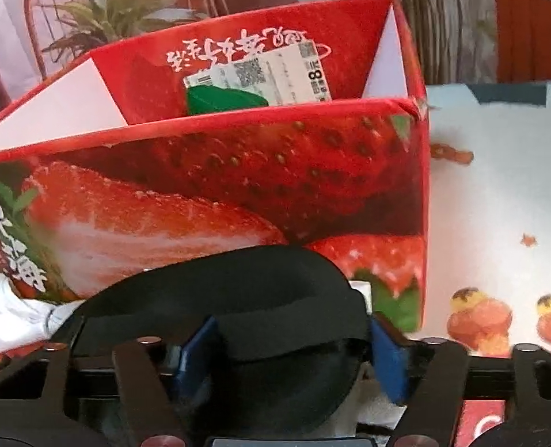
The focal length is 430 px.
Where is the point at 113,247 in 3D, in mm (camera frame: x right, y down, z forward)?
(-85, 13, 216)

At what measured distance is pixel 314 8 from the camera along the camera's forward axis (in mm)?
323

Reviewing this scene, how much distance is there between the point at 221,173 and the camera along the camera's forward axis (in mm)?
171

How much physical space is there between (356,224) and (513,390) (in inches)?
4.39

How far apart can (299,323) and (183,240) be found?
3.48 inches

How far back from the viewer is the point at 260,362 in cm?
12.4

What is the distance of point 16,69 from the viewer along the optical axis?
73.4cm

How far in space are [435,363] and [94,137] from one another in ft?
0.53

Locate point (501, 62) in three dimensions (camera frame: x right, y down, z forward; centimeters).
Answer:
(32.3, -23.2, 52.9)

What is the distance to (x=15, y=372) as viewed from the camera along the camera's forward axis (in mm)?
74

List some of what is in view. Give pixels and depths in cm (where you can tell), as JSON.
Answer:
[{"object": "eye mask", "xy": [254, 306]}, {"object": "paper label", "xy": [277, 76], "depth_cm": 36.5}]

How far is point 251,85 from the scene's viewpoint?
14.77 inches

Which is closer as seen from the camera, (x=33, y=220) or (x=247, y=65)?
(x=33, y=220)

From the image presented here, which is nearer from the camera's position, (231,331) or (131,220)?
(231,331)

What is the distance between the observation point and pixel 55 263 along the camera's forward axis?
240 mm

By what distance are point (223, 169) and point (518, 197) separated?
0.22 meters

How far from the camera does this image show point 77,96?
37.1 centimetres

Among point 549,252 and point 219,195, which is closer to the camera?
point 219,195
